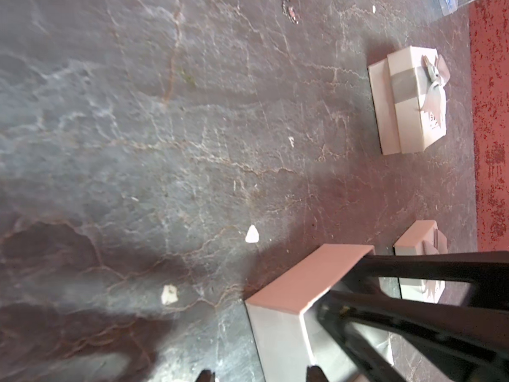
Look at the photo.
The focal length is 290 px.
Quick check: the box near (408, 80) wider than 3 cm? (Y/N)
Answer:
Y
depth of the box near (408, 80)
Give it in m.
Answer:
0.223 m
